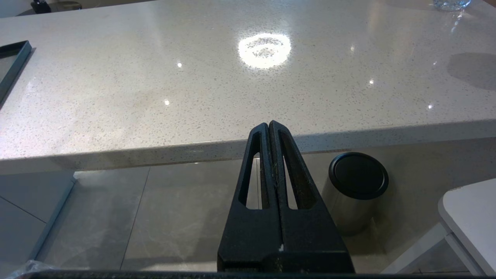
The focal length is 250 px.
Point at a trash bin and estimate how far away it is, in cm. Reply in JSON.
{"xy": [359, 179], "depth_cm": 87.3}
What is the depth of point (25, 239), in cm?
99.2
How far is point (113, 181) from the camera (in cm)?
132.3
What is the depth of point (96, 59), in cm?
53.0
